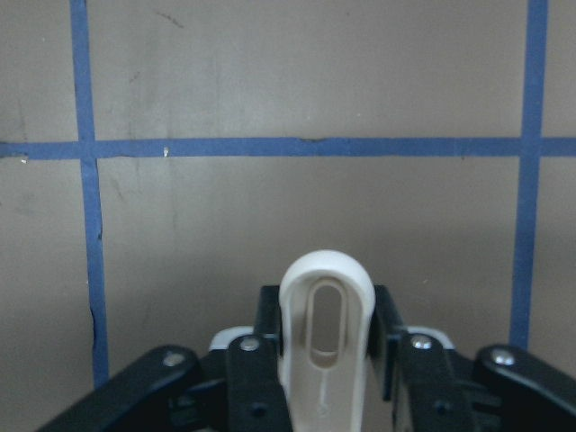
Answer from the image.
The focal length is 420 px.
Which one is closer up, the spot at x=29, y=400 or the spot at x=159, y=407? spot at x=159, y=407
the spot at x=397, y=404 vs the spot at x=557, y=81, which is further away spot at x=557, y=81
Give me the direct distance from the spot at x=557, y=81 to the spot at x=159, y=407. Give it in inches. No need to be exact. Just the number. 9
